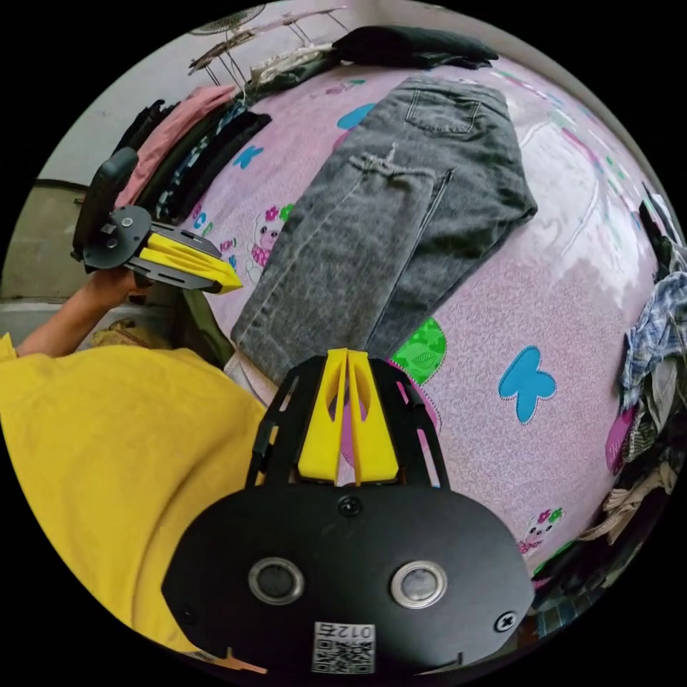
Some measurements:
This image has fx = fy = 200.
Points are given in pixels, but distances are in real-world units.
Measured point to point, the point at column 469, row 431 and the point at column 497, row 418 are 4.0 centimeters apart.
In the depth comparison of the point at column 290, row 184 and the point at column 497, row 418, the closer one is the point at column 497, row 418.
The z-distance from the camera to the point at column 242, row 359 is 30.9 centimeters.
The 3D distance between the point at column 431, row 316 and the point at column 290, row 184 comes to 33.9 centimeters.
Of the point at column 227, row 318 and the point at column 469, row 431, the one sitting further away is the point at column 227, row 318.
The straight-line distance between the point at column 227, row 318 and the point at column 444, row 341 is 34.8 centimeters.
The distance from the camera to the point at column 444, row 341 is 21.7 centimeters.
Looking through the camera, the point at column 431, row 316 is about 22.5 centimeters away.
